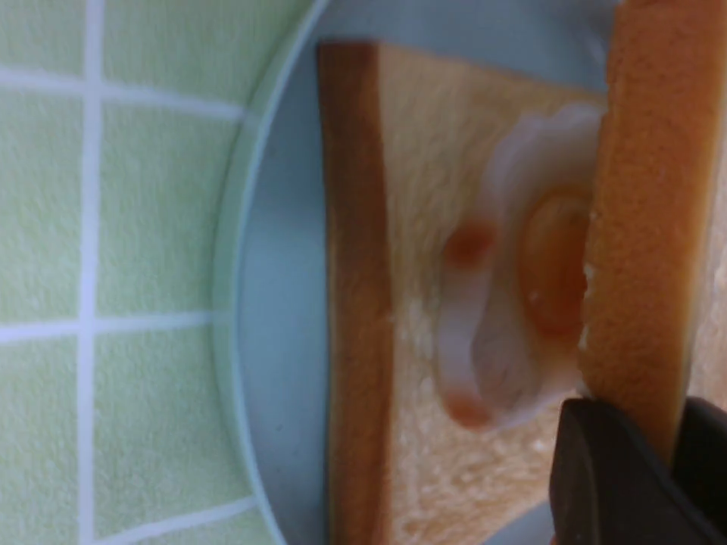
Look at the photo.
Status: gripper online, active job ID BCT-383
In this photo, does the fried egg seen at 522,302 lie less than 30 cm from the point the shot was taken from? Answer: Yes
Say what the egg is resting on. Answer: The egg is resting on a slice of bread.
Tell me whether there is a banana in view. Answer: No, there isn't.
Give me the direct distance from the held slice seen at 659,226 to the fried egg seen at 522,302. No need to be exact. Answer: They're about 7 cm apart.
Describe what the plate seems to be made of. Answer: It seems to be made of a smooth, hard material such as ceramic or plastic.
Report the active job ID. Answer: BCT-383
